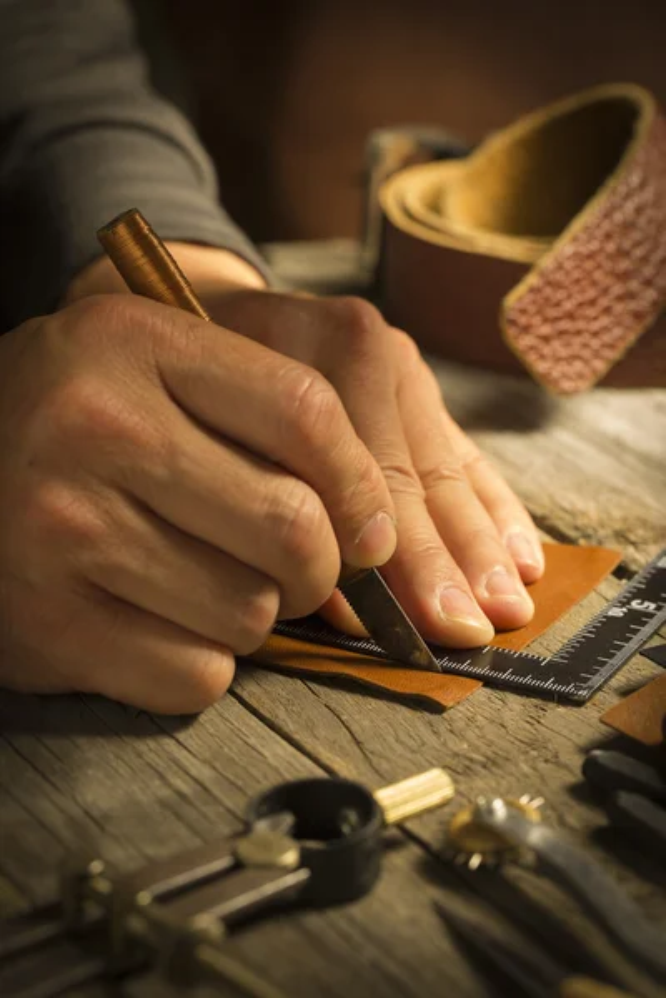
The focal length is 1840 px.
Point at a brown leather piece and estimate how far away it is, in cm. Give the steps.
Location: (452, 687)
Edge pixels: (268, 667), (618, 561)
Apparent size = sqrt((618 - 268)^2 + (667 - 561)^2) = 366 px
Actual size ≈ 10.3 cm
Distance from the camera = focal length * actual size / apparent size = 1840 * 10.3 / 366 = 51.8 cm
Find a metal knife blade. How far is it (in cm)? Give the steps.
Location: (385, 619)
Edge pixels: (347, 569), (428, 671)
Apparent size = sqrt((428 - 347)^2 + (671 - 569)^2) = 130 px
Actual size ≈ 3.6 cm
Distance from the camera = focal length * actual size / apparent size = 1840 * 3.6 / 130 = 51.0 cm
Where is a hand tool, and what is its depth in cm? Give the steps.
Location: (177, 291)
Edge pixels: (117, 218), (430, 671)
Apparent size = sqrt((430 - 117)^2 + (671 - 218)^2) = 551 px
Actual size ≈ 15.0 cm
Distance from the camera = focal length * actual size / apparent size = 1840 * 15.0 / 551 = 50.1 cm
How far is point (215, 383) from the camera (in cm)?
47.5
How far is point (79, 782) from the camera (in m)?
0.461
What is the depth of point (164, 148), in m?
0.744
